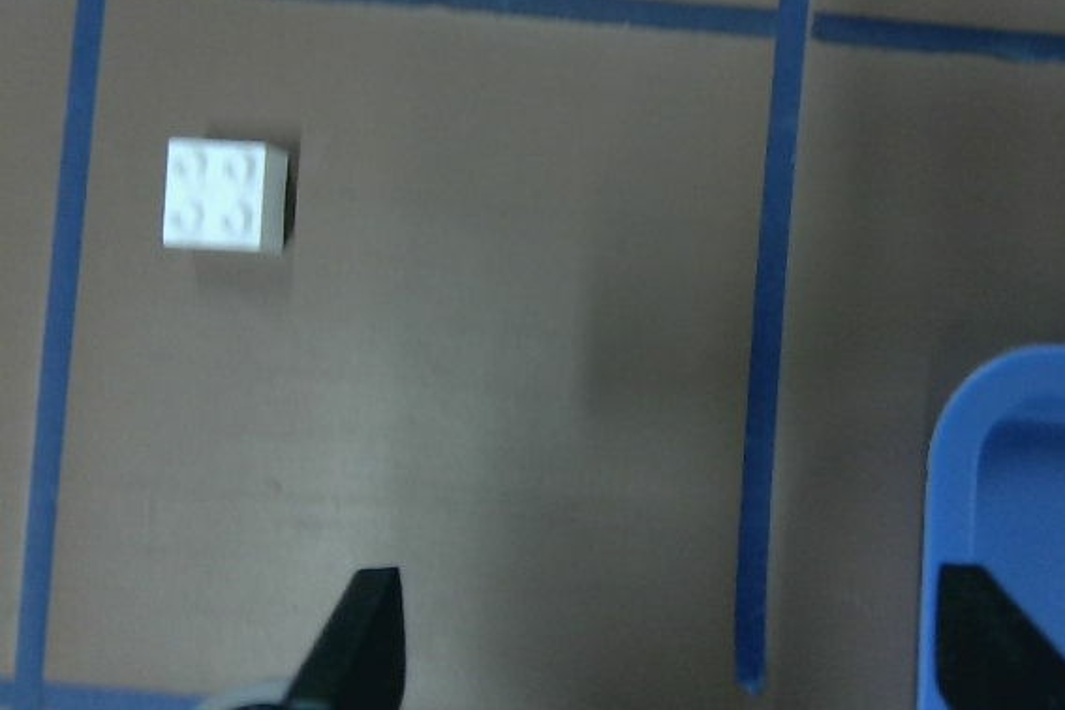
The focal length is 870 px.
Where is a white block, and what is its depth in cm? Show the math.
Pixel: (222, 203)
Edges: (166, 191), (285, 198)
Span in the image = √((285 − 166)² + (198 − 191)²) = 119 px
Actual span ≈ 3.9 cm
Distance = focal length × actual span / span in the image = 870 × 3.9 / 119 = 28.5 cm
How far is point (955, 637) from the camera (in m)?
0.14
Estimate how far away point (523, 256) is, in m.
0.29
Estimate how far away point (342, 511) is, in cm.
28.7
